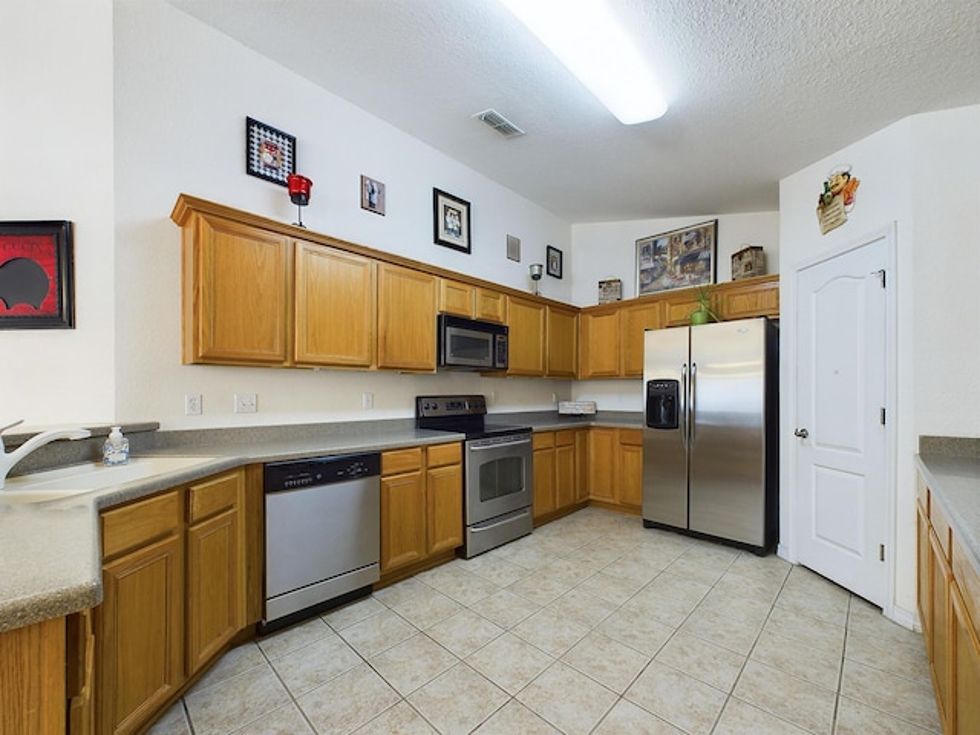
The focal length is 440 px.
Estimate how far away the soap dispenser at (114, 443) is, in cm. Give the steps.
Opposite edges: (116, 426), (116, 465)
True size ≈ 17.0 cm
Apparent size = 465 - 426 = 39 px
Distance = focal length · true size / apparent size = 440 · 17.0 / 39 = 191.8 cm
